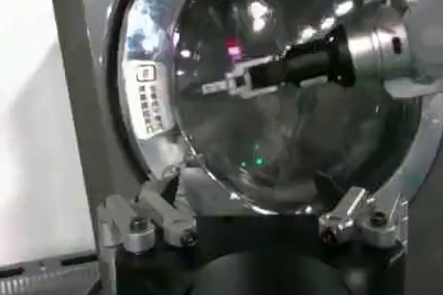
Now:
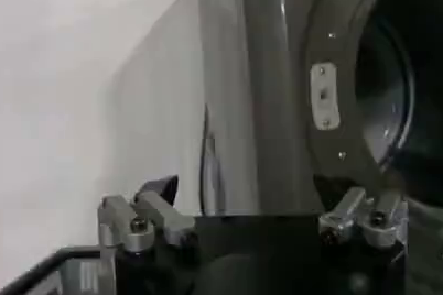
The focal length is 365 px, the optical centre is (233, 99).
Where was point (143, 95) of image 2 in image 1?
[49, 112]
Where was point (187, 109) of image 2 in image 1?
hidden
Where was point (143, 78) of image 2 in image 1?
[47, 96]
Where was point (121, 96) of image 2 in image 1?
[26, 116]
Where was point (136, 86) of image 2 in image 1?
[40, 104]
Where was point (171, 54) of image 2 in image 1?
hidden
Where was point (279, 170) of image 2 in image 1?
[101, 171]
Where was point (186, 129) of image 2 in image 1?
hidden
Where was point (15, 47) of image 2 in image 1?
out of view
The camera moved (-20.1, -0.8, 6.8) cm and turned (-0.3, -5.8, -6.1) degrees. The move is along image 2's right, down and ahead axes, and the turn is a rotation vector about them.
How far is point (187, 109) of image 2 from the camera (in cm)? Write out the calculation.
Same point in image 1: hidden, so can't triangulate
Estimated depth ≈ 126.0 cm
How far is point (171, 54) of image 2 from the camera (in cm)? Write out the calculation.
Same point in image 1: hidden, so can't triangulate
Estimated depth ≈ 126.1 cm
